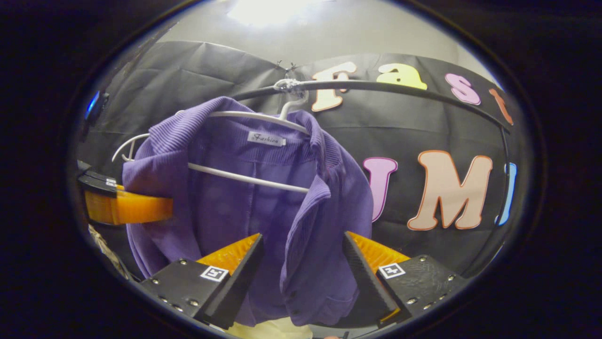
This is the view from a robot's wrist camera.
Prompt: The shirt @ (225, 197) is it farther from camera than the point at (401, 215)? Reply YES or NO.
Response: NO

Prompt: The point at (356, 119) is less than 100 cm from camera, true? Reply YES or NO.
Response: YES

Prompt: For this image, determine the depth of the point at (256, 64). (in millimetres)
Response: around 697 mm

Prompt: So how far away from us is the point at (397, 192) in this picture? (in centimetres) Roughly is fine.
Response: around 41 cm

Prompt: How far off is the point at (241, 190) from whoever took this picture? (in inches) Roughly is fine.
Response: around 7 in

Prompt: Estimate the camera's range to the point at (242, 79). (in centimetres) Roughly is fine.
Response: around 63 cm

